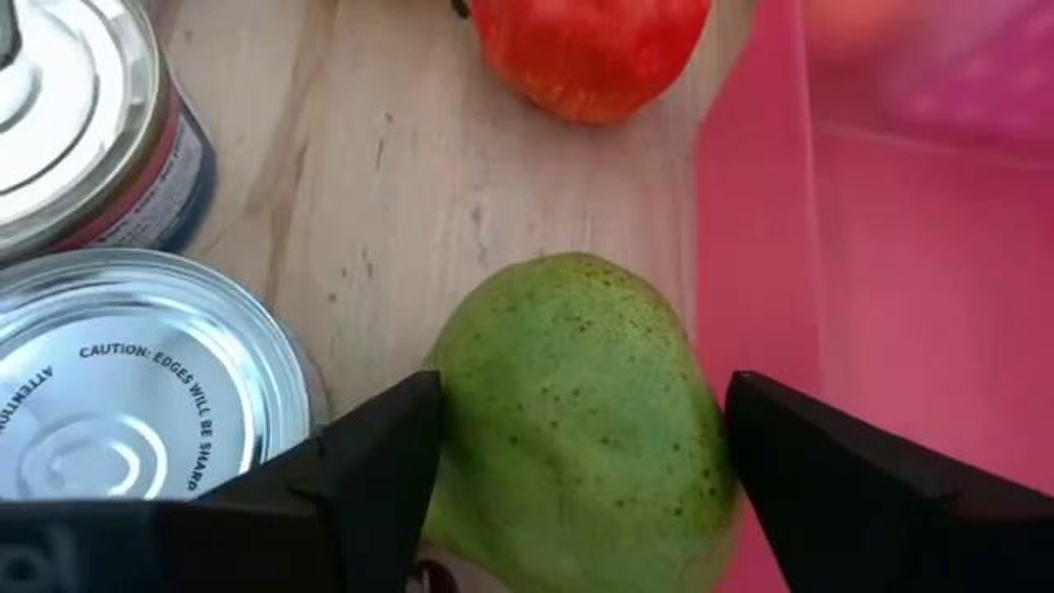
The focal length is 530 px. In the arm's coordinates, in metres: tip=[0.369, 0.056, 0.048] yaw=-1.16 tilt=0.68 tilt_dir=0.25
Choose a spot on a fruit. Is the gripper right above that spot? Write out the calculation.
Fruit: at (583, 499)
Spot straight below the gripper: (580, 389)
Error right in the image: about -0.003 m
Error up in the image: about -0.020 m
Image right, in the arm's axes = (cos(yaw), sin(yaw)) = (cos(-1.16), sin(-1.16)) = (0.399, -0.917)
Image up, in the arm's axes = (-sin(yaw), cos(yaw)) = (0.917, 0.399)
Move = error right * image right + error up * image up = -0.003 * (0.399, -0.917) + (-0.020) * (0.917, 0.399) = (-0.020, -0.005) m
New position = tip + move = (0.369, 0.056) + (-0.020, -0.005) = (0.349, 0.051) m
Length of the move = sqrt((-0.020)^2 + (-0.005)^2) = 0.021 m
Lined up (within 0.02 m)? 0.021 >= 0.02, so no
